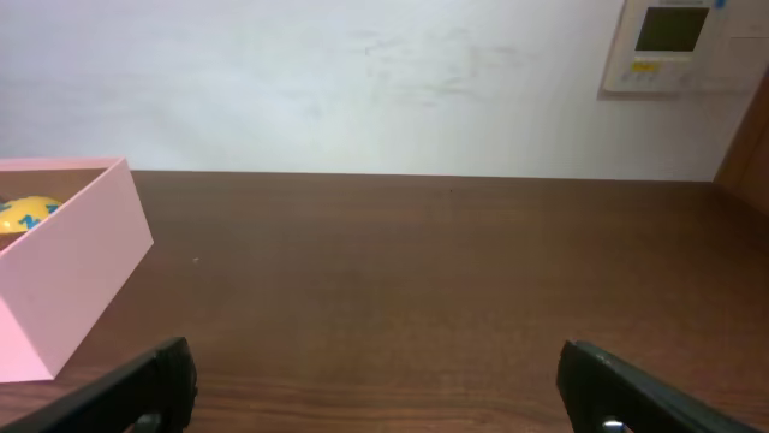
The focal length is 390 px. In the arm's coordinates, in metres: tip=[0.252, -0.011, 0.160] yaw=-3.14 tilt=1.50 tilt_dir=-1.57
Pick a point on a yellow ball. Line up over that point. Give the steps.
Yellow ball: pixel (25, 212)
Going straight down, the gripper lands: below the image
Gap right in the image ≈ -0.333 m
Gap up in the image ≈ 0.249 m
Image right, in the arm's axes = (cos(yaw), sin(yaw)) = (cos(-3.14), sin(-3.14)) = (-1.000, -0.002)
Image up, in the arm's axes = (-sin(yaw), cos(yaw)) = (0.002, -1.000)
Move = gap right · image right + gap up · image up = -0.333 · (-1.000, -0.002) + 0.249 · (0.002, -1.000) = (0.333, -0.248) m
Target = tip + move = (0.252, -0.011) + (0.333, -0.248) = (0.585, -0.259) m
Distance to move = √(0.333² + (-0.248)²) = 0.415 m
Lined up before the move (within 0.02 m)? 0.415 ≥ 0.02, so no
